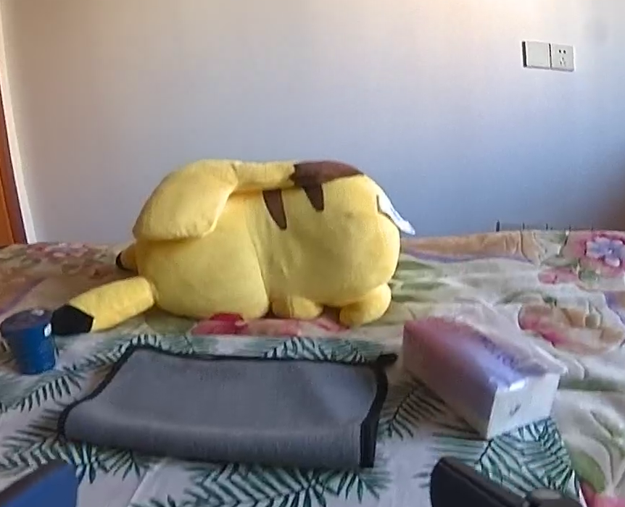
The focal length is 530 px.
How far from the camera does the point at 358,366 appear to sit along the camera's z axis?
0.559m

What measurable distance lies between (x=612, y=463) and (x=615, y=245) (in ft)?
2.014

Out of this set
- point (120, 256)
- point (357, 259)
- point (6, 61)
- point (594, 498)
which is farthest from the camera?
point (6, 61)

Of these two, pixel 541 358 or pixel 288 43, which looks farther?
pixel 288 43

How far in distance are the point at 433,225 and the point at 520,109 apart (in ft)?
1.604

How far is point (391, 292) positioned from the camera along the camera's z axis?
2.684ft

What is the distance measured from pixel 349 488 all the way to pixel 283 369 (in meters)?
0.187

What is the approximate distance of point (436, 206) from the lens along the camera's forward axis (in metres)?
1.730

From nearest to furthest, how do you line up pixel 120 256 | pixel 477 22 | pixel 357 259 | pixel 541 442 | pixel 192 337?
pixel 541 442
pixel 192 337
pixel 357 259
pixel 120 256
pixel 477 22

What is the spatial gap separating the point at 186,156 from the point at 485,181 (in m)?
0.997

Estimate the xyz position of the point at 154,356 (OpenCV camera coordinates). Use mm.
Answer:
(-178, 115, 583)

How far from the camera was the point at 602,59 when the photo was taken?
1.485 meters

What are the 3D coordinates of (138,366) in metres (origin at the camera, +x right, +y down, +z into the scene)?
(-0.192, 0.123, 0.562)

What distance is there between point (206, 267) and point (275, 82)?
111.5cm

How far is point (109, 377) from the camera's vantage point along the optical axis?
0.537 metres

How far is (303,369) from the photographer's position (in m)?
0.555

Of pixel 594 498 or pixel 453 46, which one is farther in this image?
pixel 453 46

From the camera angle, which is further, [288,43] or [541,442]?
[288,43]

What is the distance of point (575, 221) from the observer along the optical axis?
165.9 cm

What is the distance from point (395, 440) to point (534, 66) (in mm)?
1472

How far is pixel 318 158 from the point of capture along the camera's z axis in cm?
174.1

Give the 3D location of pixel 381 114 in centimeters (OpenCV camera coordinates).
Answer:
(22.3, -44.4, 166.7)

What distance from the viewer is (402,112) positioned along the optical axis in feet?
5.426
